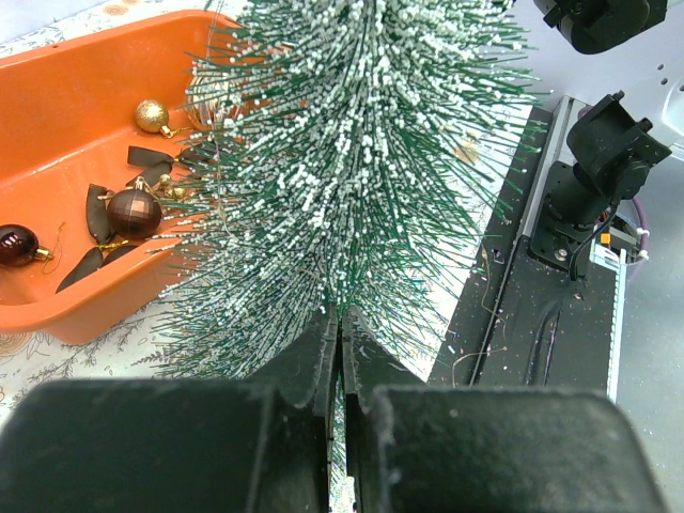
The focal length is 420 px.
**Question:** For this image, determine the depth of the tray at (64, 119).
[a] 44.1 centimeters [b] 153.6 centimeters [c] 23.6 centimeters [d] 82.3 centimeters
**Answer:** [a]

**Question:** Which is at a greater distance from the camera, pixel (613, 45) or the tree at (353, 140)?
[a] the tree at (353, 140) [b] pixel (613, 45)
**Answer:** [b]

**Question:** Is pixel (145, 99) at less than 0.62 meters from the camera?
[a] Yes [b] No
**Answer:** [a]

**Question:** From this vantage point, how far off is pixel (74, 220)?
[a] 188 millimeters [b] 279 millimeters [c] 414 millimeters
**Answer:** [c]

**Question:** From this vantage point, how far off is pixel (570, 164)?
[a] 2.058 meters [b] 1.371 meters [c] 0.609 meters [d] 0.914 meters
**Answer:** [c]

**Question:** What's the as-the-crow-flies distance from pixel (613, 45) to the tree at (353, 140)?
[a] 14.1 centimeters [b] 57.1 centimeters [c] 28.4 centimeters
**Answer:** [c]

